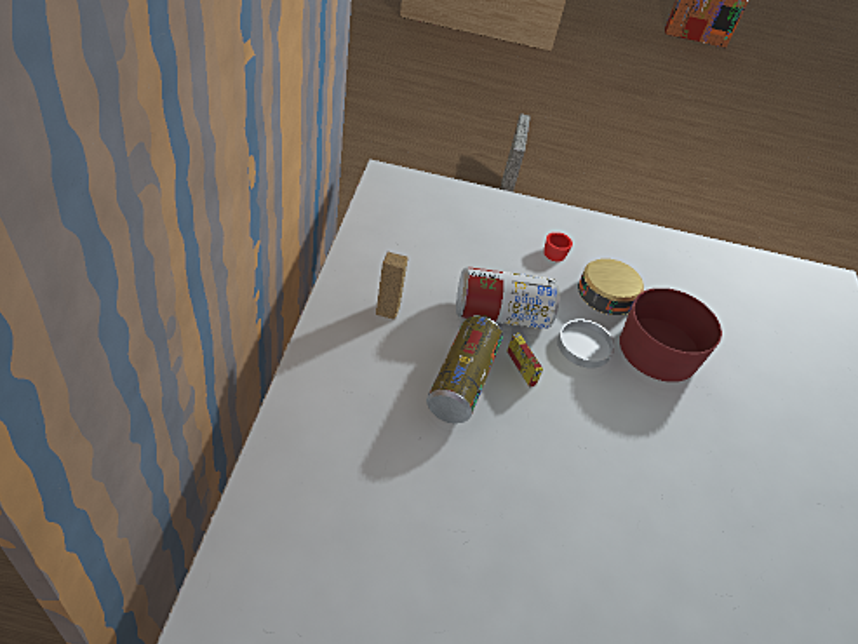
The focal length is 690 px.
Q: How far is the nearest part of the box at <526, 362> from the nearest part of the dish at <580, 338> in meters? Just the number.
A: 0.06
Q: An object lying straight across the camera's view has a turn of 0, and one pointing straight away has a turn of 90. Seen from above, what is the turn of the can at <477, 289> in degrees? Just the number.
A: 2
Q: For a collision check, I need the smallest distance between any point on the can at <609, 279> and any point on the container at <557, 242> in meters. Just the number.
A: 0.04
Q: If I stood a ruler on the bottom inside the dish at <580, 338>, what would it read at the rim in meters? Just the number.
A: 0.01
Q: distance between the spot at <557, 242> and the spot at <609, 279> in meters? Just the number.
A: 0.11
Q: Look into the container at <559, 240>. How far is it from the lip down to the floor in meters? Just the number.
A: 0.02
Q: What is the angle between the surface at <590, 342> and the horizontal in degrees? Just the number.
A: 1
